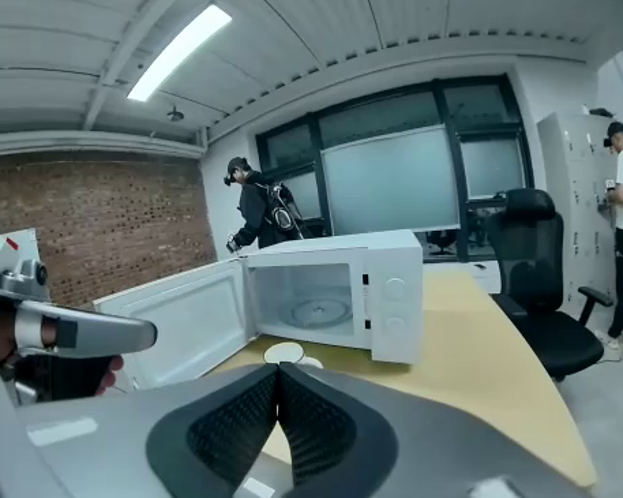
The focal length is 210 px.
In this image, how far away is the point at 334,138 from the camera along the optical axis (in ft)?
8.96

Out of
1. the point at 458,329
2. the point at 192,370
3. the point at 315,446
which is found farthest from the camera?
the point at 458,329

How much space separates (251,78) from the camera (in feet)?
6.77

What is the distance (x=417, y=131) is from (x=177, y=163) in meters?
3.46

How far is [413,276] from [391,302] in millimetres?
64

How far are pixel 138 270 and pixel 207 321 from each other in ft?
8.80

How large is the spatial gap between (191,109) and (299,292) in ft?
9.71

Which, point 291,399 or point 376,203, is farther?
point 376,203

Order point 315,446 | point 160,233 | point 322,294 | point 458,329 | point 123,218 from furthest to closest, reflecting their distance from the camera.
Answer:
1. point 160,233
2. point 123,218
3. point 322,294
4. point 458,329
5. point 315,446

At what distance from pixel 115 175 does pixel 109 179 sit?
96 millimetres

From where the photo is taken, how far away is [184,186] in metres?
2.90

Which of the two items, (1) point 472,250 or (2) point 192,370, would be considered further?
(1) point 472,250

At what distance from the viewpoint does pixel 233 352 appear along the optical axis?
478mm

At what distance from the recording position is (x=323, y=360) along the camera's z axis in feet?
1.42

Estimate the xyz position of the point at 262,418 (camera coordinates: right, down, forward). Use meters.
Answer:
(-0.022, 0.083, 0.080)

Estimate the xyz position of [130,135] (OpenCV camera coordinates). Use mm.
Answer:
(-2183, -1485, 1824)

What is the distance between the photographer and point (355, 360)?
419 mm

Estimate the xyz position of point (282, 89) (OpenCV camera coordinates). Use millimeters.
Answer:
(-320, -2147, 2398)

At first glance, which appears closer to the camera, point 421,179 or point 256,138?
point 421,179

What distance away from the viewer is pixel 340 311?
595 mm

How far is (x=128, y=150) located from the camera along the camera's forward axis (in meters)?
1.96

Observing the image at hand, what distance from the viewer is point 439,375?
1.094 ft

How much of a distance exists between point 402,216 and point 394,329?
95.65 inches
